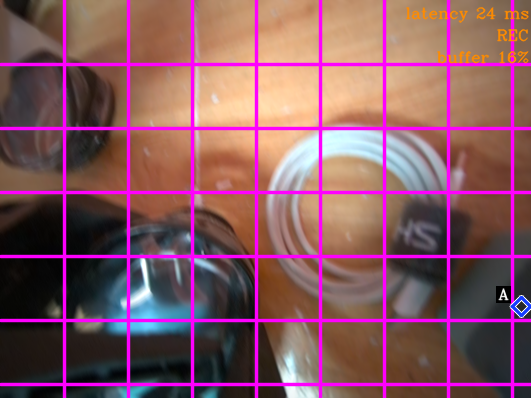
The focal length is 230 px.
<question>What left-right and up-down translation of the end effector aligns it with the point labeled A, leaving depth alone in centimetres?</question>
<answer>right 6.1 centimetres, then up 4.4 centimetres</answer>
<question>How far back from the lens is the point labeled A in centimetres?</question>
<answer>around 5.3 centimetres</answer>
